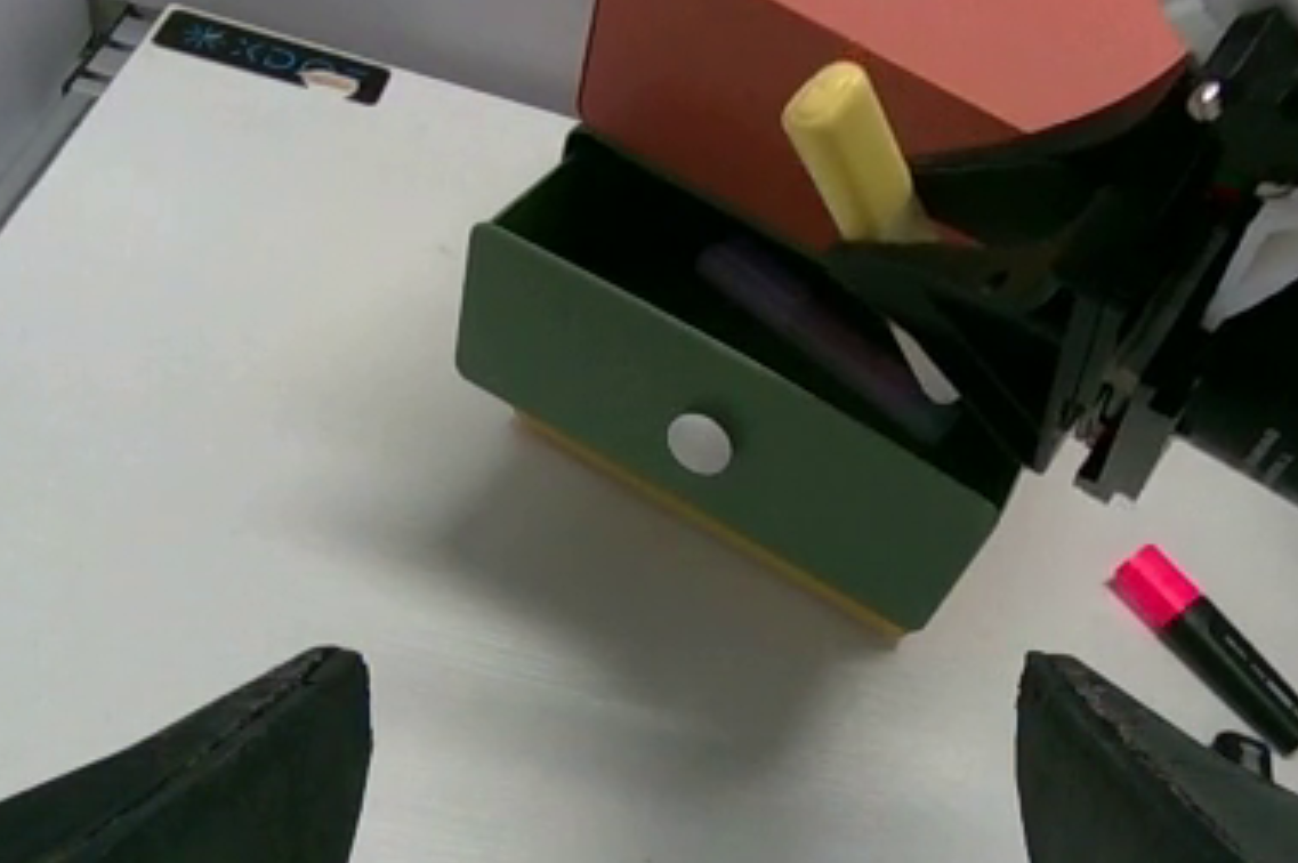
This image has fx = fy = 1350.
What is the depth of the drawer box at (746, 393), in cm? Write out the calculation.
Real size ≈ 17.8 cm
Opposite edges: (483, 223), (977, 543)
Apparent size = √((977 - 483)² + (543 - 223)²) = 589 px
Distance from the camera = focal length × real size / apparent size = 1350 × 17.8 / 589 = 40.8 cm
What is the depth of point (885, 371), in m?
0.50
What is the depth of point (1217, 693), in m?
0.57
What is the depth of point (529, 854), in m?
0.44
